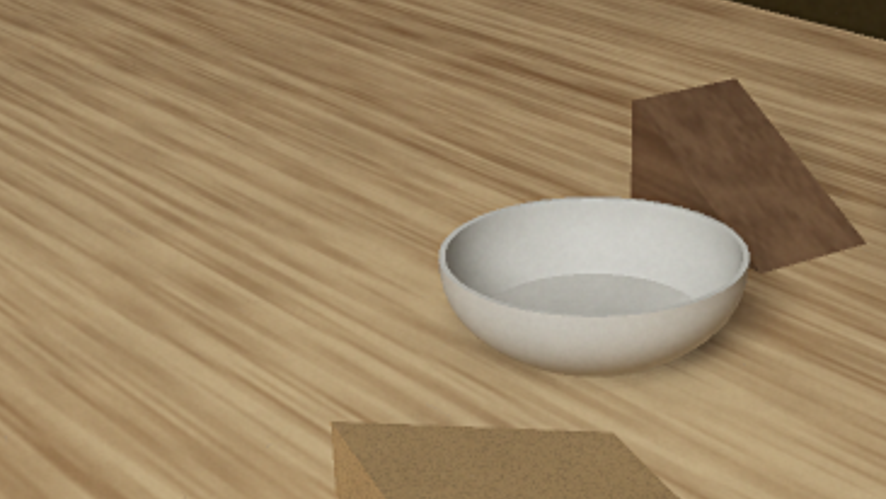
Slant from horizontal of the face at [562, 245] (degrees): 59 degrees
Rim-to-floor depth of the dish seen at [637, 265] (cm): 2 centimetres
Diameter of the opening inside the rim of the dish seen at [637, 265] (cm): 8 centimetres
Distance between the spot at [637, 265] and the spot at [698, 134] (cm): 6 centimetres
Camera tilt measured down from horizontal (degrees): 22 degrees
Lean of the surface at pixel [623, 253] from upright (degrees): 36 degrees
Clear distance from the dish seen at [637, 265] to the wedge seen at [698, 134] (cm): 3 centimetres
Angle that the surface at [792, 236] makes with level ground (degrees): 29 degrees
